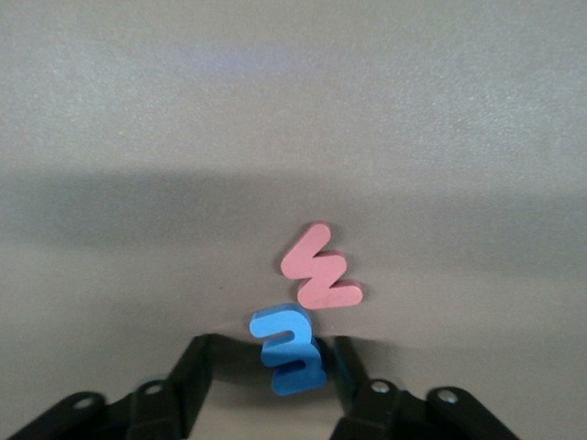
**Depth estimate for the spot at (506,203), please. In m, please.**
0.137 m

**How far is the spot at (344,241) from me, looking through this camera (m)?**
0.144 m

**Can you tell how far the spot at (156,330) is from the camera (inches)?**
6.1 in

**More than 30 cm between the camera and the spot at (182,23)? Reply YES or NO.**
NO

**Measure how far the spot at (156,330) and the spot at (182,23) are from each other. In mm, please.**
126 mm

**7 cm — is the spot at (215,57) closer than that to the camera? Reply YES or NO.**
NO

